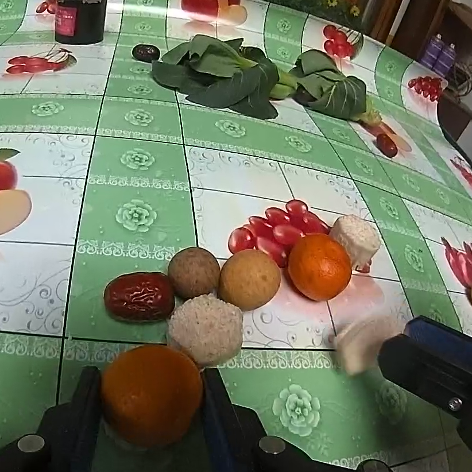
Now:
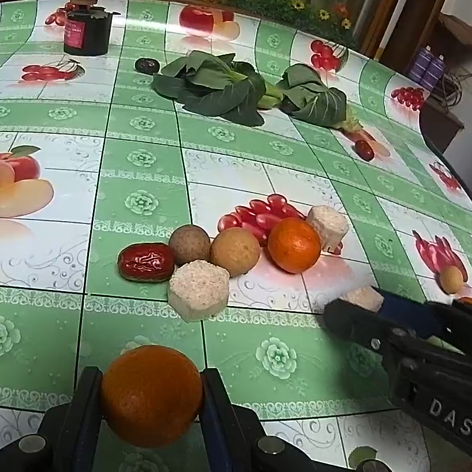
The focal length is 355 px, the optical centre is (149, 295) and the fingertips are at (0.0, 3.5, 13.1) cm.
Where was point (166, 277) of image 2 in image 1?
[164, 317]
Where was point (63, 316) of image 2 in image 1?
[38, 367]
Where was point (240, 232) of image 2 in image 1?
[256, 257]
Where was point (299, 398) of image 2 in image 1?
[321, 458]
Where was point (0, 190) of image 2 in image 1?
out of view
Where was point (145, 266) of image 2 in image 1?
[137, 305]
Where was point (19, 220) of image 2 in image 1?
out of view
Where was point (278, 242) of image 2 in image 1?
[301, 265]
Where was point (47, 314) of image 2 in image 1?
[20, 364]
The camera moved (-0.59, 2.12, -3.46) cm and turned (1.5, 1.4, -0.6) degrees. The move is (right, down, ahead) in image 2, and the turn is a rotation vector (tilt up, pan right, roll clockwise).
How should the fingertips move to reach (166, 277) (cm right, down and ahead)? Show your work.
In image 1: (164, 317)
Lens distortion: small
Without the rotation = (164, 317) rotated by (-1.5, -1.4, 0.6) degrees = (155, 326)
Disparity in y = 326 - 277 = 49 px
Pixels from centre = 326 - 295 = 31 px
Depth = (focal length · move down - pixels from centre · move ahead) / disparity = (355 · 2.12 - 31 · (-3.46)) / 49 = (752.6 - (-107.26)) / 49 = 859.86 / 49 = 17.5 cm
Right of the camera = (x - centre x) · depth / focal length = (166 - 149) · 17.5 / 355 = 0.8 cm
Down from the camera = (y - centre y) · depth / focal length = (277 - 295) · 17.5 / 355 = -0.9 cm
Offset = (right, down, depth) - fingertips = (0.8, -0.9, 17.5) - (0.0, 3.5, 13.1) = (0.8, -4.4, 4.4) cm
Would the fingertips close on that exact spot? no
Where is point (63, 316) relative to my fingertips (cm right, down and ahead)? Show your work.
In image 1: (38, 367)
Lens distortion: small
Without the rotation = (38, 367) rotated by (-1.5, -1.4, 0.6) degrees = (27, 376)
Disparity in y = 376 - 316 = 60 px
Pixels from centre = 376 - 295 = 81 px
Depth = (focal length · move down - pixels from centre · move ahead) / disparity = (355 · 2.12 - 81 · (-3.46)) / 60 = (752.6 - (-280.26)) / 60 = 1032.86 / 60 = 17.2 cm
Right of the camera = (x - centre x) · depth / focal length = (63 - 149) · 17.2 / 355 = -4.2 cm
Down from the camera = (y - centre y) · depth / focal length = (316 - 295) · 17.2 / 355 = 1.0 cm
Offset = (right, down, depth) - fingertips = (-4.2, 1.0, 17.2) - (0.0, 3.5, 13.1) = (-4.2, -2.5, 4.1) cm
Would the fingertips close on that exact spot? no
